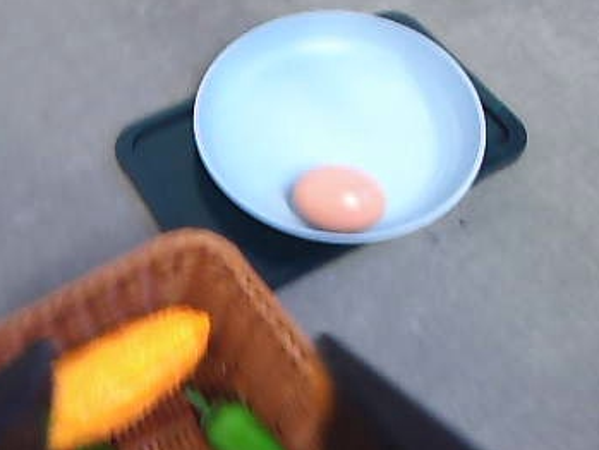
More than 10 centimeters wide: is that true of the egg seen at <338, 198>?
no
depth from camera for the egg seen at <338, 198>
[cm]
Approximately 50.6 centimeters.
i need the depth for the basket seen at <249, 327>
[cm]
Estimated at 45.0 centimeters.
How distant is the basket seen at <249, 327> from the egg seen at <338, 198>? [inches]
It's about 4.4 inches.
